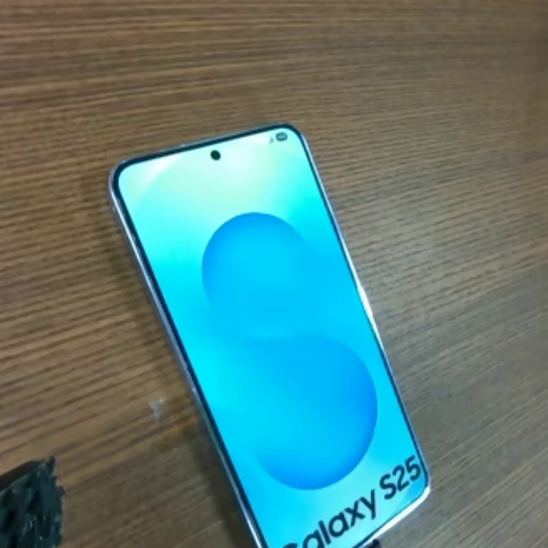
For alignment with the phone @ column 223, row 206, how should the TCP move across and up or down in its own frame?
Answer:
3.1 cm left, 2.4 cm up
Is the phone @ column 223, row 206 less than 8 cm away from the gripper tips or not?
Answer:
no
